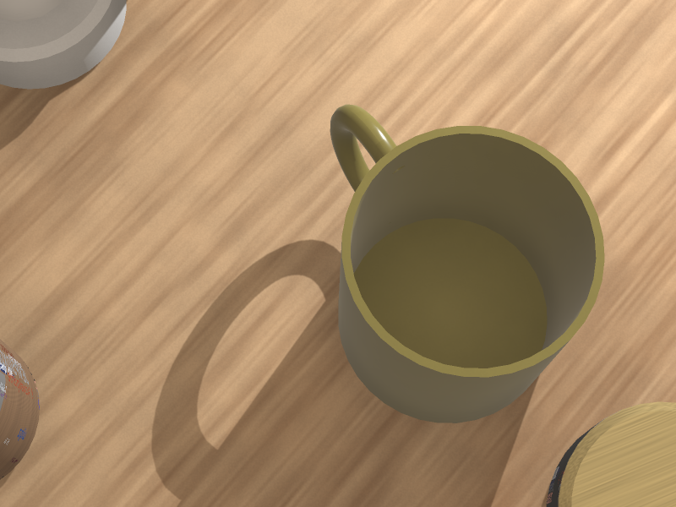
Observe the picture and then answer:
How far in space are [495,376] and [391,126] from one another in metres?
0.165

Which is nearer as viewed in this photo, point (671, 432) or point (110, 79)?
point (671, 432)

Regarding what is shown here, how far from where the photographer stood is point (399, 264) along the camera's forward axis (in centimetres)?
51.3

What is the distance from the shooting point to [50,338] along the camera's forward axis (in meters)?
0.506

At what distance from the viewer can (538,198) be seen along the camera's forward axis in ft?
1.505

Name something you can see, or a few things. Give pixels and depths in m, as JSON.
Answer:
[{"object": "mug", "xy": [460, 264], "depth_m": 0.513}]

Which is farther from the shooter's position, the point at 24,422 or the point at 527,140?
the point at 24,422

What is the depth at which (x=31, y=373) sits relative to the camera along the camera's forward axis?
495 millimetres

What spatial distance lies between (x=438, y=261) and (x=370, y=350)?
8.8cm

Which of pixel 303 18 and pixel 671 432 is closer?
pixel 671 432

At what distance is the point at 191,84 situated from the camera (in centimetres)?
54.0

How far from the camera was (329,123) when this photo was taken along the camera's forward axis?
535 mm

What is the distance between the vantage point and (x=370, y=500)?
489 millimetres

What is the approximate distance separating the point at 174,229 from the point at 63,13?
0.101 m

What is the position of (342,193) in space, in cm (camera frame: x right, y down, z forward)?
(0.2, -2.6, 52.6)

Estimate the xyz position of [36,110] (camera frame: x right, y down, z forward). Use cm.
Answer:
(-13.2, -6.3, 53.6)

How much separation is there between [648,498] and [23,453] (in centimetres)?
24.3

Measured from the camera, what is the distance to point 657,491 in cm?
45.6
